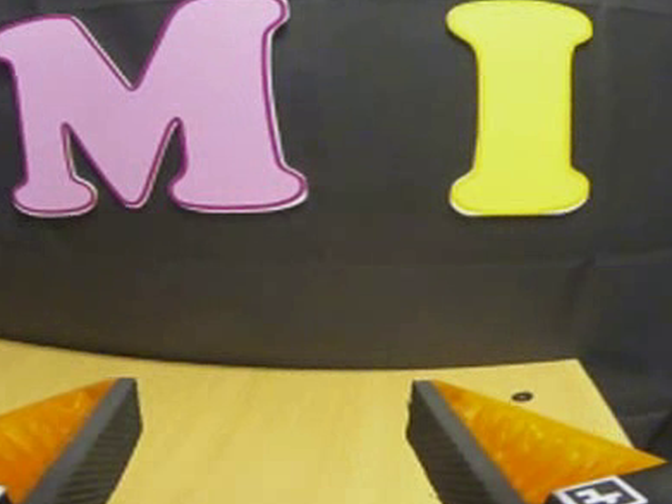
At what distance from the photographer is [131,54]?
1.698ft

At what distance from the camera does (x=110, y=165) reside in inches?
22.35

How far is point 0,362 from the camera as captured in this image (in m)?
0.672

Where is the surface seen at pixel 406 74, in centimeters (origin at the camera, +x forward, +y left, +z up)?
(52.5, -8.0, 21.1)

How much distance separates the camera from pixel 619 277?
1.986 feet

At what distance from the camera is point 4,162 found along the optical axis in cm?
57.0

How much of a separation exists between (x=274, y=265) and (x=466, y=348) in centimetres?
27.8

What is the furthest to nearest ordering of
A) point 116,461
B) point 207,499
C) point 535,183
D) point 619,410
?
1. point 619,410
2. point 535,183
3. point 207,499
4. point 116,461

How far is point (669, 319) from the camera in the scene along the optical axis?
627 millimetres

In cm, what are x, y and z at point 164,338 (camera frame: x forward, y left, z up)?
(66.5, 22.6, -13.4)

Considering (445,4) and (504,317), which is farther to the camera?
(504,317)

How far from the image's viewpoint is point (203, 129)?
1.804 feet

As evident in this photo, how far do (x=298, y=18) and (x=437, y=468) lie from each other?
51.8 centimetres

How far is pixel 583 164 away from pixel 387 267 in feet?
0.904

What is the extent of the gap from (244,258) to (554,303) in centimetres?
39.7

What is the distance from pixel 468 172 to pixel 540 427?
1.569 feet

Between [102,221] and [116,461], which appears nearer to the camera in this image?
[116,461]

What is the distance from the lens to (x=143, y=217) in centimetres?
59.4

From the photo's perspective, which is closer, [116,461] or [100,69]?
[116,461]

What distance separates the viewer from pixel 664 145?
1.765 feet

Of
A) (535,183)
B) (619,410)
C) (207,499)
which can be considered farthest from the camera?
(619,410)

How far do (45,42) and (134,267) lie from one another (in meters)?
0.345

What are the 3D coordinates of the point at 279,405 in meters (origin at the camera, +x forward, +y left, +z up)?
(0.608, 0.064, -0.212)
